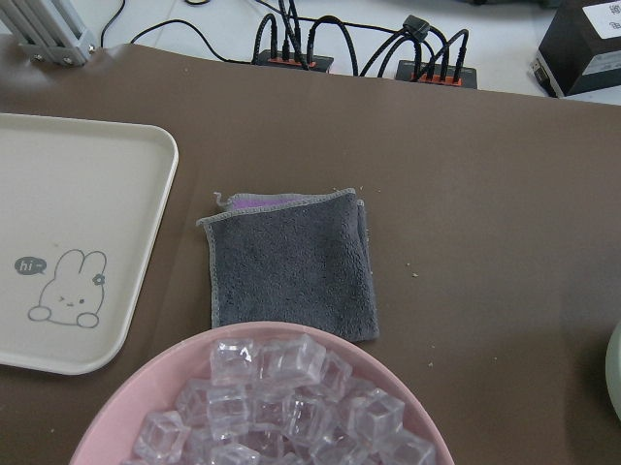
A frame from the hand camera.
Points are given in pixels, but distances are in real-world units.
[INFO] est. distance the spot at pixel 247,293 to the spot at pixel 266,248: 39 millimetres.
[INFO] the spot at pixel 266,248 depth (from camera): 359 millimetres.
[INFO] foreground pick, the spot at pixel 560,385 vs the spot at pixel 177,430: The spot at pixel 177,430.
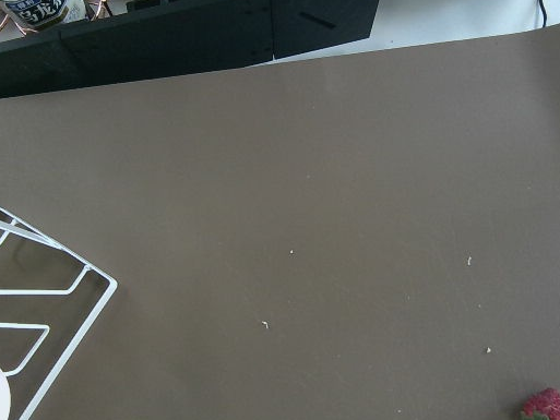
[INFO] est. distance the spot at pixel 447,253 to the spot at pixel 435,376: 98 millimetres.
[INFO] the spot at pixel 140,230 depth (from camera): 432 millimetres.
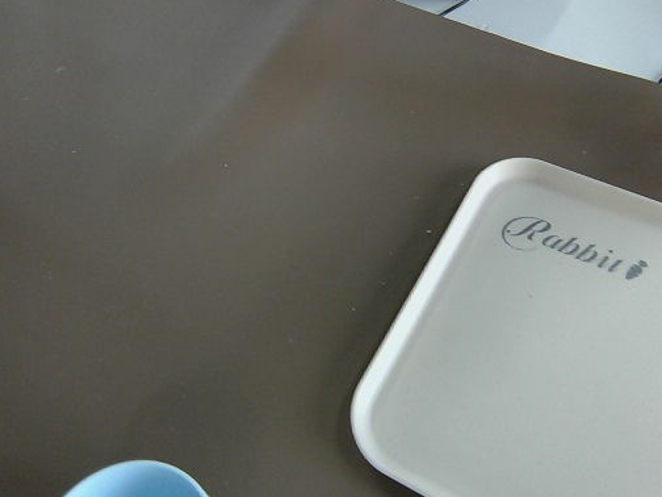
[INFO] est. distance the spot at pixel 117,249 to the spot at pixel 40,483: 147 millimetres.
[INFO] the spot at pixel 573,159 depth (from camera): 405 millimetres.
